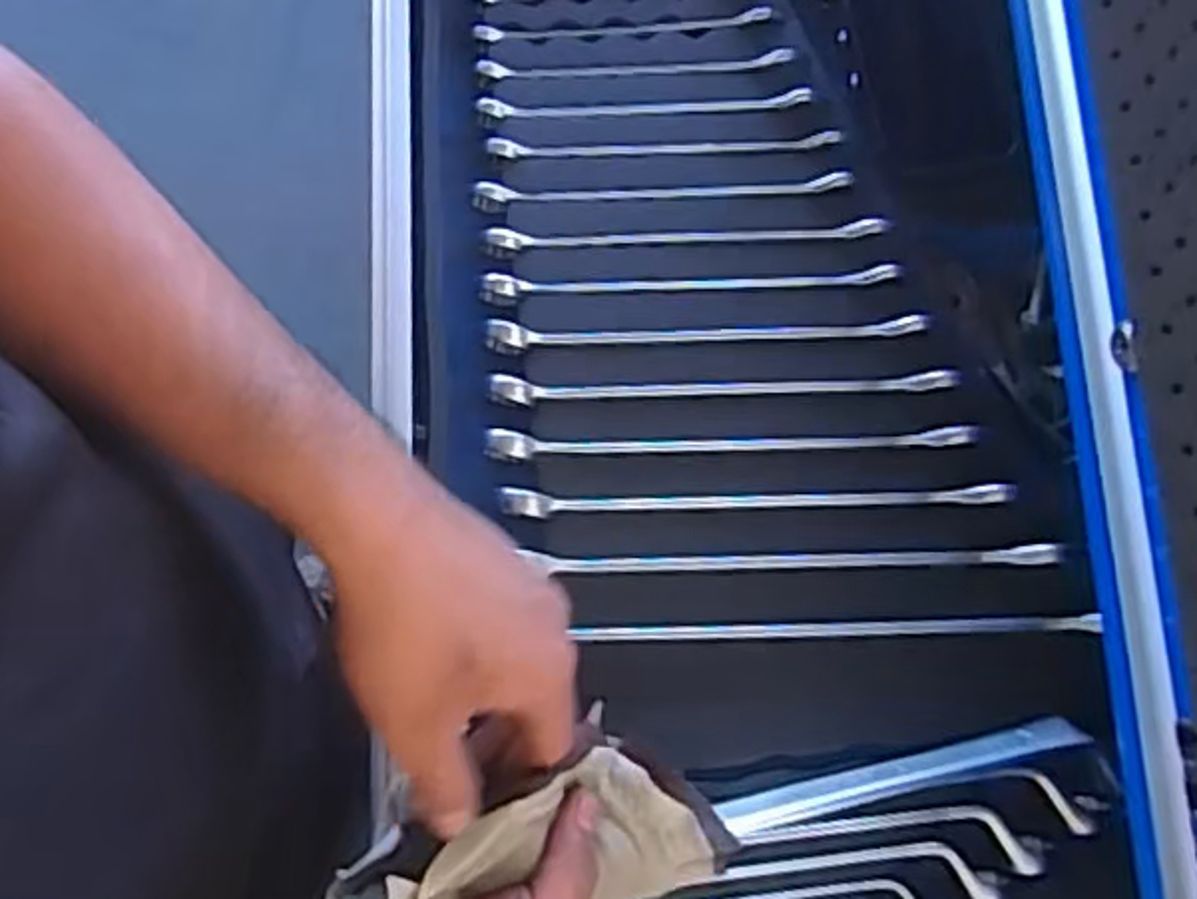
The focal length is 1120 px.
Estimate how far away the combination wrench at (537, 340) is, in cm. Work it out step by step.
Edges: (486, 338), (927, 329)
Real size across the line of sight ≈ 22.9 cm
Apparent size = √((927 − 486)² + (338 − 329)²) = 441 px
Depth = focal length × real size / apparent size = 1120 × 22.9 / 441 = 58.2 cm
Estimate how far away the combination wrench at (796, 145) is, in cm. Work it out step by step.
Edges: (485, 150), (842, 141)
Real size across the line of sight ≈ 19.4 cm
Apparent size = √((842 − 485)² + (150 − 141)²) = 357 px
Depth = focal length × real size / apparent size = 1120 × 19.4 / 357 = 60.9 cm
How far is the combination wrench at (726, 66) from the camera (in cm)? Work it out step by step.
Edges: (475, 72), (796, 58)
Real size across the line of sight ≈ 17.8 cm
Apparent size = √((796 − 475)² + (72 − 58)²) = 321 px
Depth = focal length × real size / apparent size = 1120 × 17.8 / 321 = 62.1 cm
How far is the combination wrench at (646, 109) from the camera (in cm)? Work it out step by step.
Edges: (475, 109), (815, 98)
Real size across the line of sight ≈ 18.6 cm
Apparent size = √((815 − 475)² + (109 − 98)²) = 340 px
Depth = focal length × real size / apparent size = 1120 × 18.6 / 340 = 61.3 cm
